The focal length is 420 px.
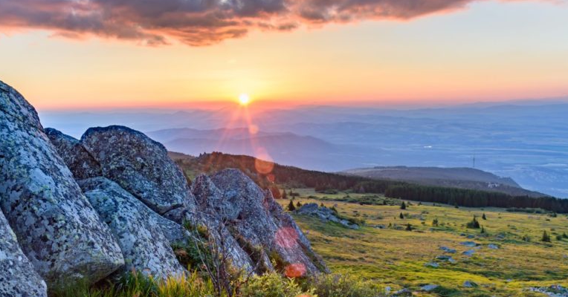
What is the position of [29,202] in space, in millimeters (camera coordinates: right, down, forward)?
(-4598, 975, 7569)

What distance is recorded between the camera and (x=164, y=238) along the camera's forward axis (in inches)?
427

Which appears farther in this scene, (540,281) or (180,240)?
(540,281)

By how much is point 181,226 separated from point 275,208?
15.6 meters

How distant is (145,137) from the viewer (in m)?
15.6

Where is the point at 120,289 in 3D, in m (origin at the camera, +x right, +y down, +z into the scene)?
(-2.98, 2.59, 7.68)

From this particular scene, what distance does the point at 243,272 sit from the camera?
8.89m

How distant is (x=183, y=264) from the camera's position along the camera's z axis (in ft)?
37.1

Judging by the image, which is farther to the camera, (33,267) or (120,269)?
(120,269)

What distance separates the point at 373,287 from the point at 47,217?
13.3m

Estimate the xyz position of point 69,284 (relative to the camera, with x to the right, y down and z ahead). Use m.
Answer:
(-3.46, 2.20, 6.76)

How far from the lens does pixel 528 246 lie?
7812cm

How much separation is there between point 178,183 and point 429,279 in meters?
38.6

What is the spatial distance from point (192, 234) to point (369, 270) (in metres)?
40.2

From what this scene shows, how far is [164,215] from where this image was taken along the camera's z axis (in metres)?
13.8

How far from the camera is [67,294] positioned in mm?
6495

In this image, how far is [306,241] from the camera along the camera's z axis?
28278 millimetres

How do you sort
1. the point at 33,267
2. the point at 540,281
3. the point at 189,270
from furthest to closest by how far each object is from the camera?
the point at 540,281 → the point at 189,270 → the point at 33,267

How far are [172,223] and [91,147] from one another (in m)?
4.33

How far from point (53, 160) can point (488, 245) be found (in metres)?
80.0

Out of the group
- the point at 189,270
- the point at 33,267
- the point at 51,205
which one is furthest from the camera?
the point at 189,270

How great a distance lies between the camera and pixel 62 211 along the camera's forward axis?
7.73 m

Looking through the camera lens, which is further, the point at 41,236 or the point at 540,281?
the point at 540,281
